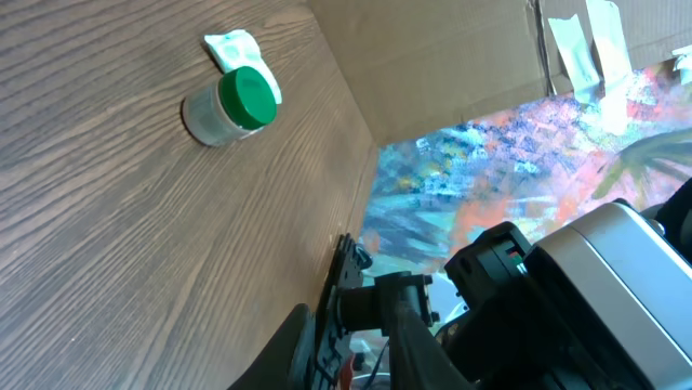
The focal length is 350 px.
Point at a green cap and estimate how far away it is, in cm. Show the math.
Pixel: (245, 95)
Opposite edges: (234, 71), (260, 127)
Size in pixels = √((260 - 234)² + (127 - 71)²) = 62 px
Physical size ≈ 6.1 cm
Depth = focal length × physical size / size in pixels = 350 × 6.1 / 62 = 34.4 cm
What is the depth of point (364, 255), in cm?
65.7
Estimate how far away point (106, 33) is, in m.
0.331
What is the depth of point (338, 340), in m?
0.495
